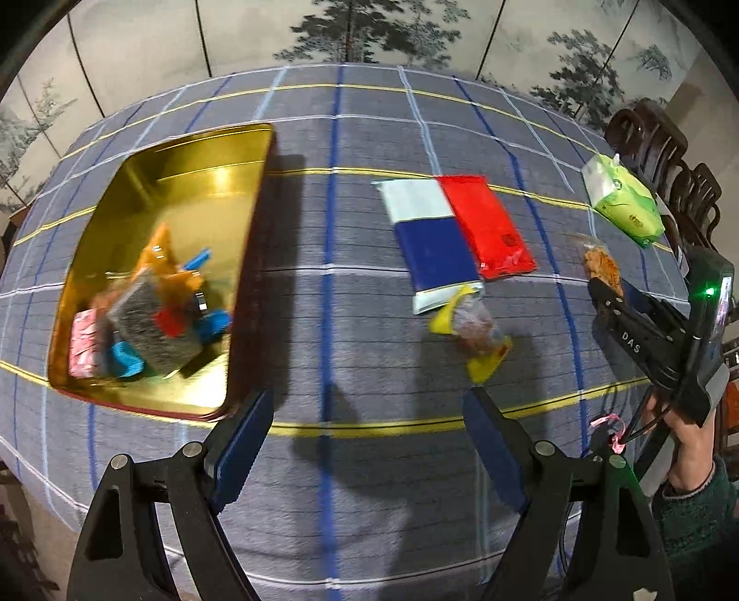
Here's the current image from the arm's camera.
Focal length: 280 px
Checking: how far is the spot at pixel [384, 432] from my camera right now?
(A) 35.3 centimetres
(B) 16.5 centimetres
B
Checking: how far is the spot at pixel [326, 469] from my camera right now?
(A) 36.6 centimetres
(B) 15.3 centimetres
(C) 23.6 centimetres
B
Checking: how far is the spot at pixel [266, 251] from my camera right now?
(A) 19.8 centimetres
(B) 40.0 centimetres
A
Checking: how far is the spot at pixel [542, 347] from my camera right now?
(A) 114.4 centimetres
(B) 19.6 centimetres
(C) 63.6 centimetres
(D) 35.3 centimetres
B
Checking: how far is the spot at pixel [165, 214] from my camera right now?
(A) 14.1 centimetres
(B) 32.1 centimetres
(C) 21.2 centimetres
C
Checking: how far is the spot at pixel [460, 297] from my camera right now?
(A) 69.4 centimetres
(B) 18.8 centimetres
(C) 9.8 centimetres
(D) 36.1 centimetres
B
